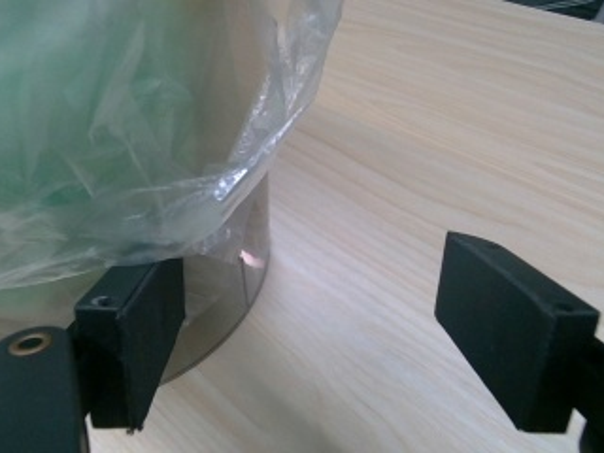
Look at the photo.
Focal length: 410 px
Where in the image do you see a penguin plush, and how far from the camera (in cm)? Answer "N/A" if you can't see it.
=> N/A
How much extra depth does the point at (523,233) have over the point at (484,319)?
=> It's 11.8 cm farther away.
Give the 3D distance separating the bin at pixel (248,270) and the point at (385,108). Answer "N/A" if you can't see it.
=> They're about 14.7 cm apart.
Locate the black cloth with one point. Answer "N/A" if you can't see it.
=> N/A
Camera-wise, the point at (489,346) or the point at (578,150), which is closer?
=> That's the point at (489,346).
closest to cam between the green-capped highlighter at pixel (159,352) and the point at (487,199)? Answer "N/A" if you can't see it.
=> N/A
